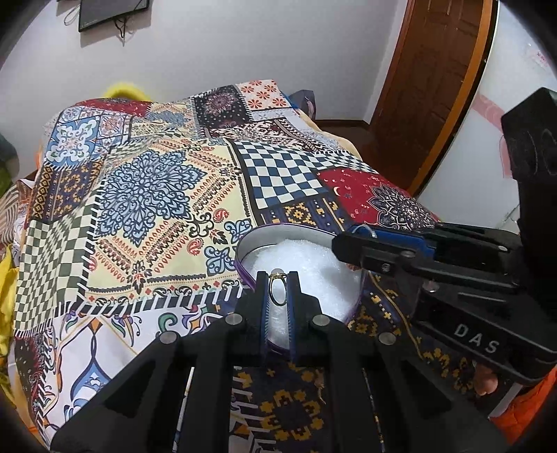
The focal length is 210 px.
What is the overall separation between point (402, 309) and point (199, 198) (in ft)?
0.698

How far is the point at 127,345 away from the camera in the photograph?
10.3cm

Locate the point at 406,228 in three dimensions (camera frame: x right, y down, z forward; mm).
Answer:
(146, 4, 214)

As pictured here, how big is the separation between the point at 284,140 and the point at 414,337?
40.5 cm

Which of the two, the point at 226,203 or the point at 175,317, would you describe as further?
the point at 226,203

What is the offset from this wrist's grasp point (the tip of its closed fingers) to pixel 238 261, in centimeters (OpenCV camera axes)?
(-2.7, -1.0, 1.2)

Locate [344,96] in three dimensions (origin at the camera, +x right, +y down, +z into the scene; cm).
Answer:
(57.5, -111.7, 156.2)

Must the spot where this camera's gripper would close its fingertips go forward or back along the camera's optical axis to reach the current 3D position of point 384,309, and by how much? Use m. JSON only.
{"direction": "forward", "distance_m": 0.019}

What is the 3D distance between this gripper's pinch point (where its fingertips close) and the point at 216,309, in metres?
0.057

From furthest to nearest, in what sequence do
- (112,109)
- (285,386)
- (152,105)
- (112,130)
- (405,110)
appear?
(405,110), (152,105), (112,109), (112,130), (285,386)

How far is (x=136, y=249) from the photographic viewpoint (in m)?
0.154

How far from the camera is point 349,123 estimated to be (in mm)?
1840

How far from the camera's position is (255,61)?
1039mm

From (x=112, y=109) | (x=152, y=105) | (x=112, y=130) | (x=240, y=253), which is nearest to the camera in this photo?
(x=240, y=253)

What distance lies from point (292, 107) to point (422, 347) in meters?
0.619

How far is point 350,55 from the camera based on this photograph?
48.12 inches

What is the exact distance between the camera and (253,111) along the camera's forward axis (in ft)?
1.680

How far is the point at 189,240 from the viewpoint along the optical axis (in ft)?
0.577

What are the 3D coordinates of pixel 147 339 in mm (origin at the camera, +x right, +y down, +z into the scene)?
(-91, 80, 113)

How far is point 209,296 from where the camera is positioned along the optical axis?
0.154 m

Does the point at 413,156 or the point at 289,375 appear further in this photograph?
the point at 413,156

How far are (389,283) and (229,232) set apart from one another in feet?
0.507

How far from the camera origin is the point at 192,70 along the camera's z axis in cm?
91.2

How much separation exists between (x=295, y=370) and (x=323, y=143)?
40.0 cm

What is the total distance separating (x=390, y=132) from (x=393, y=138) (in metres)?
0.071

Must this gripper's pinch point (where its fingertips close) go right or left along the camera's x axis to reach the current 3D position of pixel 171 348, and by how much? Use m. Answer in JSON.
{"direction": "left", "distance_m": 0.037}

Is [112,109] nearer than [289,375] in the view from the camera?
No
